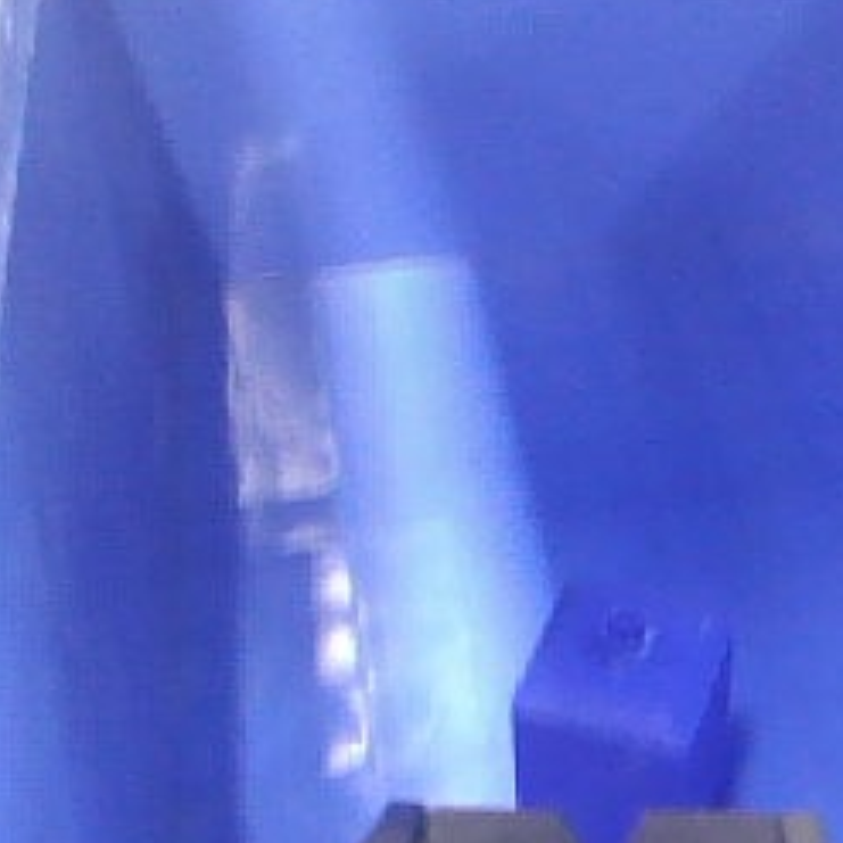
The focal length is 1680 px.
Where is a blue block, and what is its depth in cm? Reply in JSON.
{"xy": [626, 728], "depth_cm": 38.9}
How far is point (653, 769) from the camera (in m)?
0.393
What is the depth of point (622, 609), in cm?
41.2
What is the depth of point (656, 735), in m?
0.388
